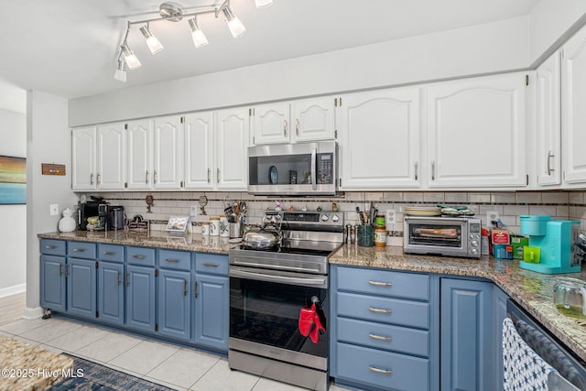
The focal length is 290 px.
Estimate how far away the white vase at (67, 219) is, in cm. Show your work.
Endpoints: (67, 207), (67, 233)
True span ≈ 28.9 cm
Span in the image = 233 − 207 = 26 px
Distance = focal length × true span ÷ span in the image = 290 × 28.9 ÷ 26 = 322.3 cm
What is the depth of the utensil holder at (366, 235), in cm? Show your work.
Endpoints: (365, 224), (366, 247)
True span ≈ 18.9 cm
Span in the image = √((366 − 365)² + (247 − 224)²) = 23 px
Distance = focal length × true span ÷ span in the image = 290 × 18.9 ÷ 23 = 238.3 cm
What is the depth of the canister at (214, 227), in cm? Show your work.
Endpoints: (214, 217), (214, 236)
True span ≈ 19.7 cm
Span in the image = 236 − 217 = 19 px
Distance = focal length × true span ÷ span in the image = 290 × 19.7 ÷ 19 = 300.7 cm
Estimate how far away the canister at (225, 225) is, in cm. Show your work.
Endpoints: (224, 215), (224, 237)
True span ≈ 22.0 cm
Span in the image = 237 − 215 = 22 px
Distance = focal length × true span ÷ span in the image = 290 × 22.0 ÷ 22 = 290.0 cm
